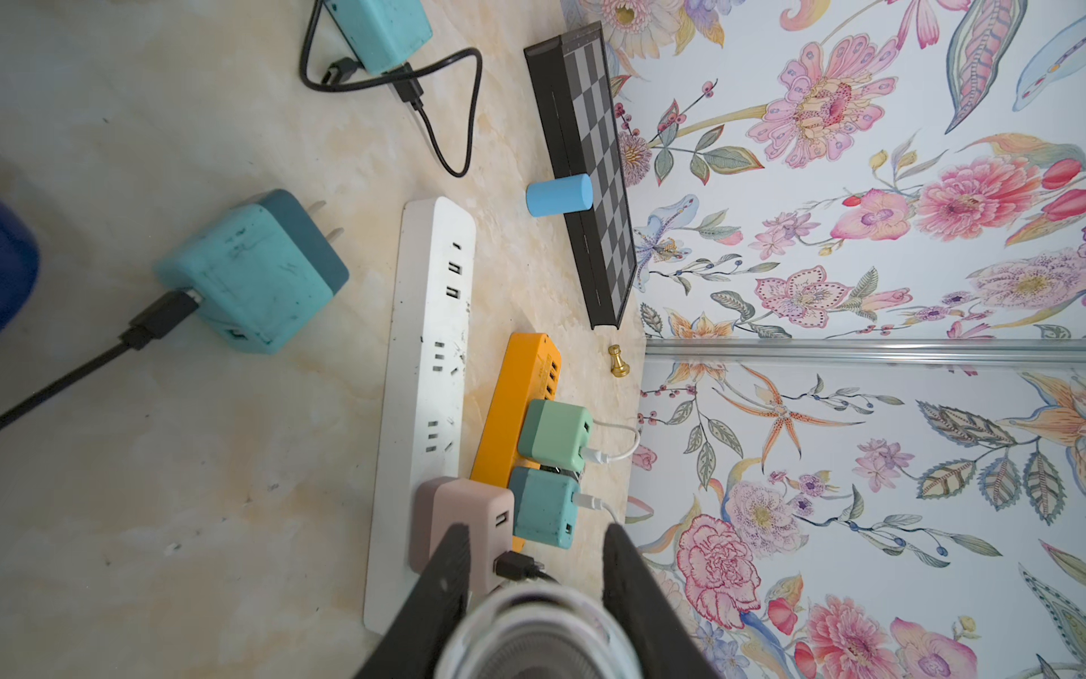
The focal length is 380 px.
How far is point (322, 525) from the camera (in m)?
0.178
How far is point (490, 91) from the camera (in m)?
0.310
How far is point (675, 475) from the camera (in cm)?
78.7
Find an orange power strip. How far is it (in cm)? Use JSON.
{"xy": [529, 373], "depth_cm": 30.7}
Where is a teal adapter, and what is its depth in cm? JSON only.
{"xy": [544, 510], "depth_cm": 24.8}
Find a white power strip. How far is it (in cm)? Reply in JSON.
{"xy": [431, 300], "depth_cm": 21.1}
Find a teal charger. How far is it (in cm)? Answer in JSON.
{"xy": [266, 272], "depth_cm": 13.4}
